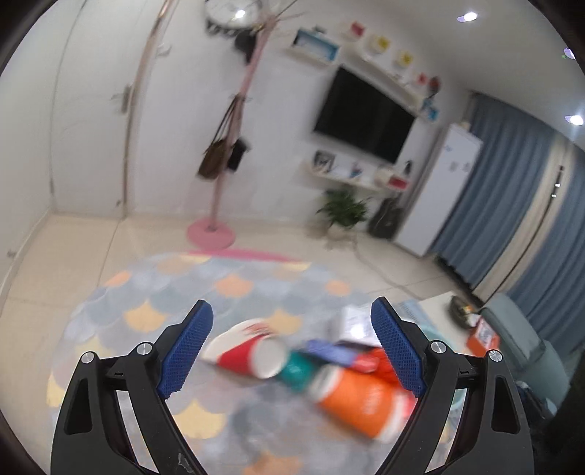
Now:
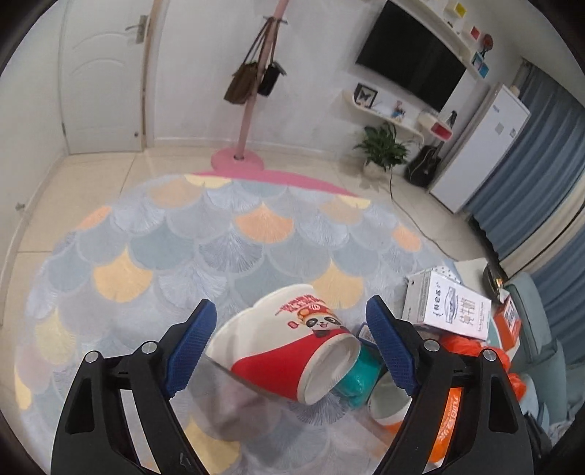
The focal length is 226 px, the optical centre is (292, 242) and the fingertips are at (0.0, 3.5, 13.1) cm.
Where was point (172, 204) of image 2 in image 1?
[174, 273]
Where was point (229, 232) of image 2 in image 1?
[213, 291]
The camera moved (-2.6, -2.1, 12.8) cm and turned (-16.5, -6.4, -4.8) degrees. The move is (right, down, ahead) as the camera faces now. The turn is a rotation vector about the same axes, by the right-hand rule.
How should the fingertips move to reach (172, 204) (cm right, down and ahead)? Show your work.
Same point in image 1: (174, 273)
Lens distortion: too large to triangulate
Estimated depth: about 20.4 cm
Right of the camera: about -12.3 cm
Down from the camera: about -3.9 cm
Offset = (right, down, depth) - fingertips = (-12.3, -3.9, 20.4) - (0.0, 3.5, 13.1) = (-12.3, -7.4, 7.3) cm
Between the fingers? no
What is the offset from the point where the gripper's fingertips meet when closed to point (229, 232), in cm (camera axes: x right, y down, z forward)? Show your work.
Same point in image 1: (213, 291)
Lens distortion: too large to triangulate
Estimated depth: about 20.8 cm
Right of the camera: about -6.0 cm
Down from the camera: about -0.9 cm
Offset = (right, down, depth) - fingertips = (-6.0, -0.9, 20.8) - (0.0, 3.5, 13.1) = (-6.0, -4.4, 7.7) cm
Between the fingers? no
